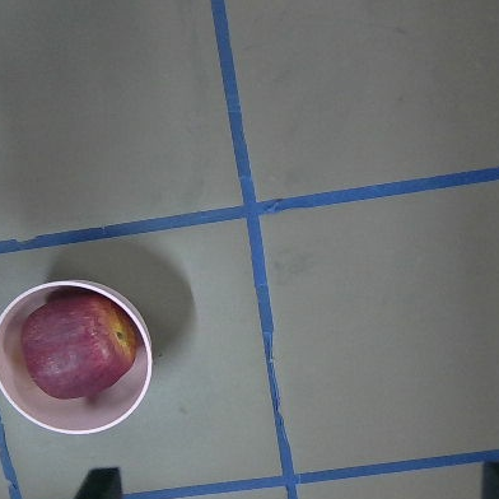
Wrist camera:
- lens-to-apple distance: 16.8 inches
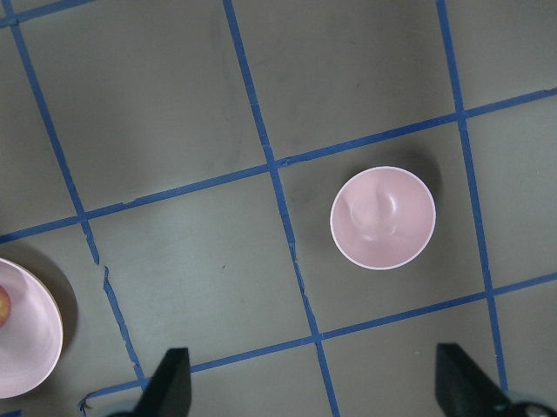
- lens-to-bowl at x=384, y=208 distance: 20.0 inches
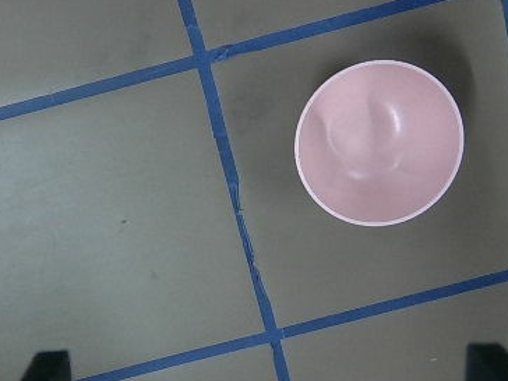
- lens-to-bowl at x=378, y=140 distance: 20.0 inches
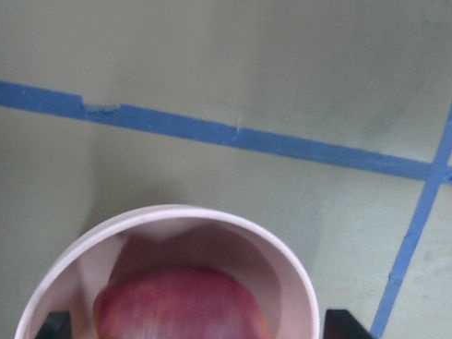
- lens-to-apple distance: 6.1 inches
